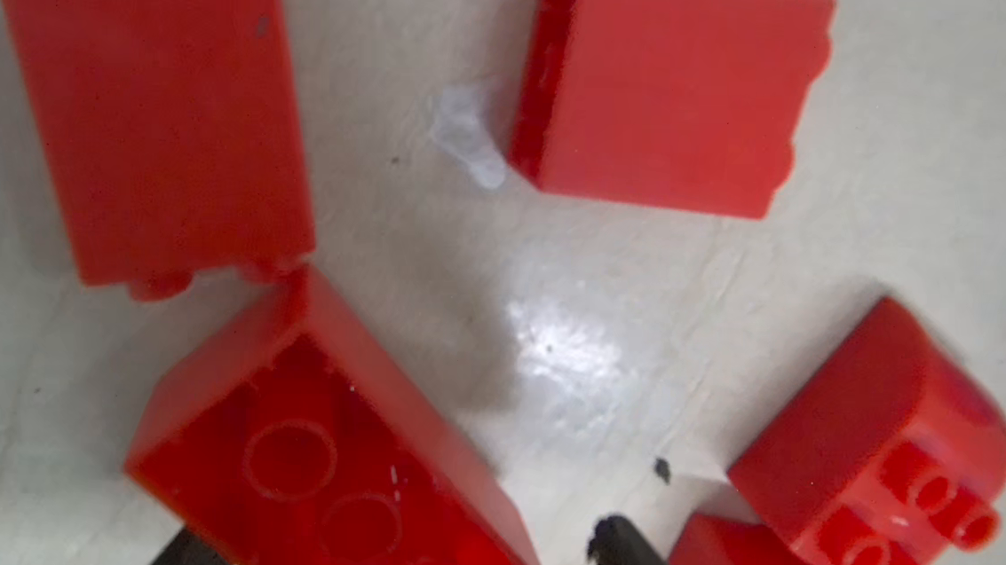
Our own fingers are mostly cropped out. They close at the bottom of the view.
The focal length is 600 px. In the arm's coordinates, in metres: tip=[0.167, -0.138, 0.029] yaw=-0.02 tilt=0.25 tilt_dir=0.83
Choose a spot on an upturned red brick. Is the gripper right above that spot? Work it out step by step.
Upturned red brick: pixel (337, 482)
Where the gripper would land: (410, 559)
Offset right in the image: about -0.011 m
Offset up in the image: about 0.017 m
Image right, in the arm's axes = (cos(yaw), sin(yaw)) = (cos(-0.02), sin(-0.02)) = (1.000, -0.020)
Image up, in the arm's axes = (-sin(yaw), cos(yaw)) = (0.020, 1.000)
Move = offset right * image right + offset up * image up = -0.011 * (1.000, -0.020) + 0.017 * (0.020, 1.000) = (-0.011, 0.017) m
Goal = tip + move = (0.167, -0.138) + (-0.011, 0.017) = (0.156, -0.121) m
Length of the move = sqrt((-0.011)^2 + 0.017^2) = 0.02025 m
Lined up (within 0.02 m)? 0.02025 >= 0.02, so no
